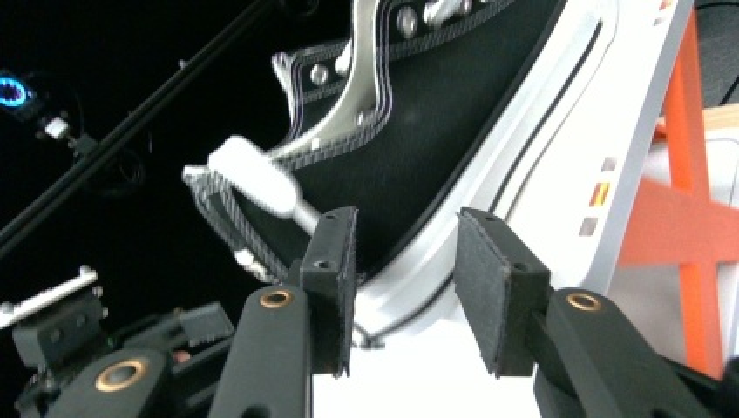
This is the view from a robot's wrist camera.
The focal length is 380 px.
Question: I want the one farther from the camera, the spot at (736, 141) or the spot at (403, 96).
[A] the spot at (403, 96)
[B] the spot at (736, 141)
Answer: B

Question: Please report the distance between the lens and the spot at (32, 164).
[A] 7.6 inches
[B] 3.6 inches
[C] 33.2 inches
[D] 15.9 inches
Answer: C

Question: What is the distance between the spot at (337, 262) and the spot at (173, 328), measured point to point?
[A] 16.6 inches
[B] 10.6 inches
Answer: B

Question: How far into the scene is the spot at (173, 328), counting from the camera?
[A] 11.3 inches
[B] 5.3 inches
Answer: A

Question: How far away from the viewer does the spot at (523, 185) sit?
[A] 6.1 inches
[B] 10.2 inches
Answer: A

